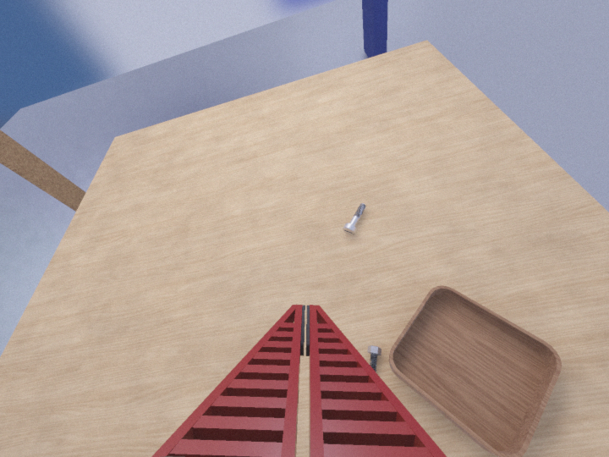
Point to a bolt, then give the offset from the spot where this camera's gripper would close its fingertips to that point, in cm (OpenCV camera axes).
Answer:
(374,355), offset (7.4, 10.1, 16.3)

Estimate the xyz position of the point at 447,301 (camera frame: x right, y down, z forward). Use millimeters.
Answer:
(162, 83, 294)

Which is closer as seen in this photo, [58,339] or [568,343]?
[568,343]

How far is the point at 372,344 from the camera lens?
0.953 ft

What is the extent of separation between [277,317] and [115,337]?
244mm

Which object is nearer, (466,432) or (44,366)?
(466,432)

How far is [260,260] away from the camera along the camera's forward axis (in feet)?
1.273

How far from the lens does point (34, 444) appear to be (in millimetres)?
316

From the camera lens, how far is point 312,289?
343mm

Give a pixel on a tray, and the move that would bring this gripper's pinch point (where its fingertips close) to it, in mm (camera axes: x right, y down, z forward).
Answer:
(477,370), offset (169, 104, 141)

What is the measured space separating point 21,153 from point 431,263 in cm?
269.5

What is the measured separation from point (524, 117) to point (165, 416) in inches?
86.75

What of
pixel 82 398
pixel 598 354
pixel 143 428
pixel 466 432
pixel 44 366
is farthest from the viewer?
pixel 44 366

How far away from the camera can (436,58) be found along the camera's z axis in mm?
576

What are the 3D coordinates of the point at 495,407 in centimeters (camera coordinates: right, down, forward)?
(17.4, 16.3, 23.6)

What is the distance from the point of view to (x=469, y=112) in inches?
18.07

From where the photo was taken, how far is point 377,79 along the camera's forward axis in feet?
1.919

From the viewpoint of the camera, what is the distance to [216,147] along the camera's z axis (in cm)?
58.5

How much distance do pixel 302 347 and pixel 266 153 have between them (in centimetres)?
48.7
